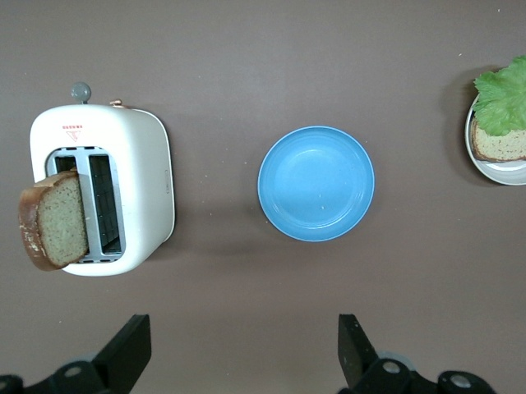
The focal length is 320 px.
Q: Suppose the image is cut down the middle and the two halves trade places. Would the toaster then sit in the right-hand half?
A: Yes
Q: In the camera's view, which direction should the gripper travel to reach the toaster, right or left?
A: Left
